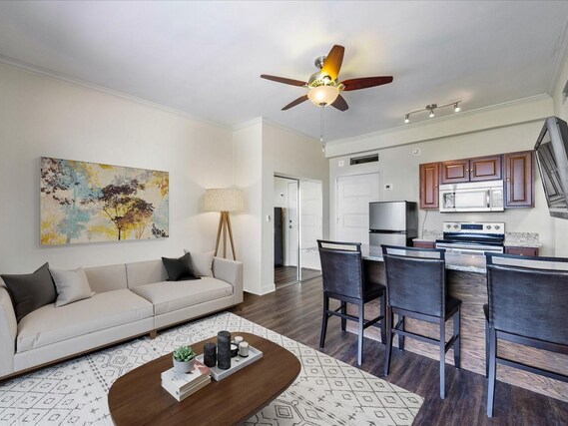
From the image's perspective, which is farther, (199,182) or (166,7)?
(199,182)

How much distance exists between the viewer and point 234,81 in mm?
3258

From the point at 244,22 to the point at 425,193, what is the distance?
3.94 m

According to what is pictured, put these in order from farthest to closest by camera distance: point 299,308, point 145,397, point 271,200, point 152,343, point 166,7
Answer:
1. point 271,200
2. point 299,308
3. point 152,343
4. point 166,7
5. point 145,397

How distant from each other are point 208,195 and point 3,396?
2958 millimetres

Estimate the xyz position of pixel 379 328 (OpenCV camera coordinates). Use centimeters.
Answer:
(100, 122, 284)

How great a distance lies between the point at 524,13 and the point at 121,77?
3.97 metres

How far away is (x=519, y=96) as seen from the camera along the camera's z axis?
3.75m

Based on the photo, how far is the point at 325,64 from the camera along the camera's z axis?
2389mm

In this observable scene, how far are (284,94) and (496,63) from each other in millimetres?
2392

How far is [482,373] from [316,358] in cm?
137

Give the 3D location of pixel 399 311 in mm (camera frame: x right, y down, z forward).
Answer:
(964, 826, 2260)

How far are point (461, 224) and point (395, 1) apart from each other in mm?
3646

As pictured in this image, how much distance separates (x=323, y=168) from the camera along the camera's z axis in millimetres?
6064

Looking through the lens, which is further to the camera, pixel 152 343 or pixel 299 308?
pixel 299 308

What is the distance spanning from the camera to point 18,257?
2.80 m

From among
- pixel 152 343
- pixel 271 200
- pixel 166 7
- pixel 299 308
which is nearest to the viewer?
pixel 166 7

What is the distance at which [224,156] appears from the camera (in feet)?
15.7

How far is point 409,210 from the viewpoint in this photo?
4750mm

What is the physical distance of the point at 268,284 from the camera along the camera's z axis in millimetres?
4629

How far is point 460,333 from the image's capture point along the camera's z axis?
2.39 m

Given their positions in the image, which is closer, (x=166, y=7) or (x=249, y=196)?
(x=166, y=7)

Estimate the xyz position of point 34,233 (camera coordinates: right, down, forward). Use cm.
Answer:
(-272, 23, 289)
